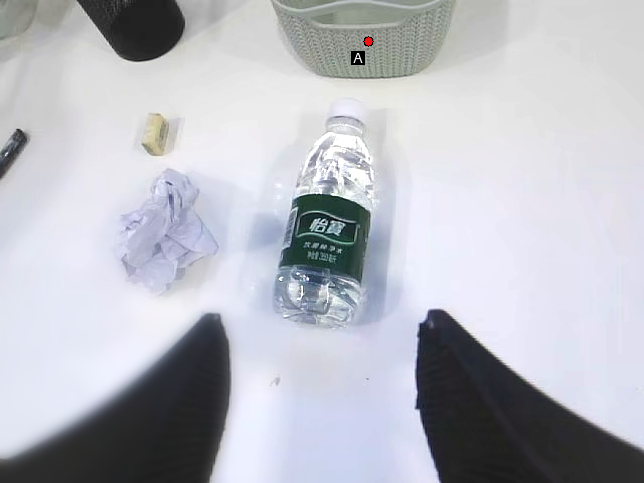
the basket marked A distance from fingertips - 0.318 m
